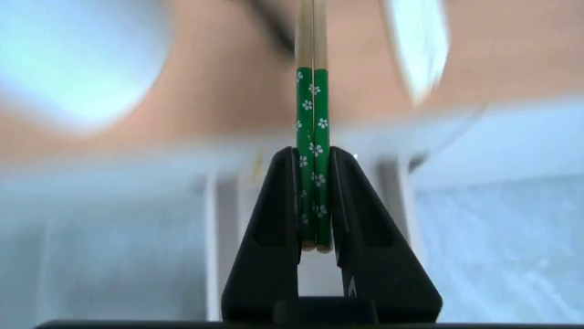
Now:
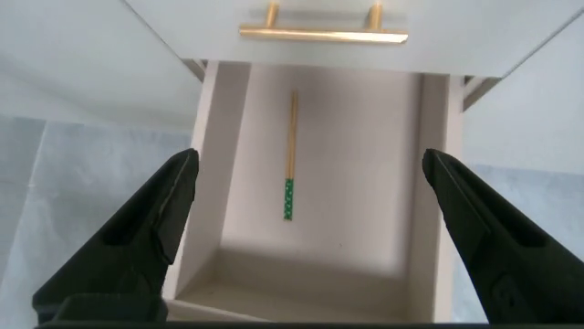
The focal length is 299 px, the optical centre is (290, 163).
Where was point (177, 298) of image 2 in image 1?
out of view
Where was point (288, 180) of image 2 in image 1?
hidden
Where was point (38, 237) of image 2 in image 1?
out of view
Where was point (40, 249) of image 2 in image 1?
out of view
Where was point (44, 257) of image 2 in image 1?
out of view
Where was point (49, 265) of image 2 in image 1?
out of view
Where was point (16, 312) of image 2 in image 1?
out of view
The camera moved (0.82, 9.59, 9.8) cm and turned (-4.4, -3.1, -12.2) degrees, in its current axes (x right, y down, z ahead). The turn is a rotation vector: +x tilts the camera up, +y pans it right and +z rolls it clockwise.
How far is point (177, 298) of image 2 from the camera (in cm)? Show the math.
In image 1: out of view, so can't triangulate
Estimated depth ≈ 38.3 cm
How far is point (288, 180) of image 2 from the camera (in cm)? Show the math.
In image 1: hidden, so can't triangulate
Estimated depth ≈ 49.8 cm
